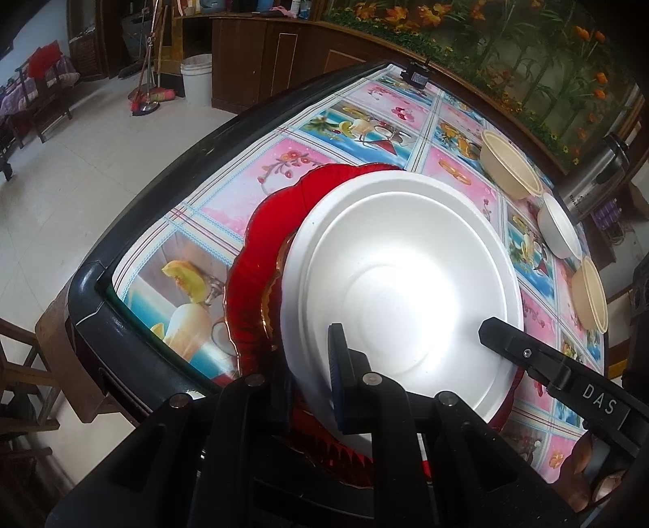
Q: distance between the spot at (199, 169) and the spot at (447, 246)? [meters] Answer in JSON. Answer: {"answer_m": 0.209}
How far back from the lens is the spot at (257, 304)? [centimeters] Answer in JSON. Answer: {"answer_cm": 11.8}
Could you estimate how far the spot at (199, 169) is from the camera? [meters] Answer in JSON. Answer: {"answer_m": 0.196}
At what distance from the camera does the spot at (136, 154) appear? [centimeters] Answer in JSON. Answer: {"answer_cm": 114.7}
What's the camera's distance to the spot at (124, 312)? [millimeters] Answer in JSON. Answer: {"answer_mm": 129}
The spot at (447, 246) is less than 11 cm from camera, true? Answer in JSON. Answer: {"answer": false}
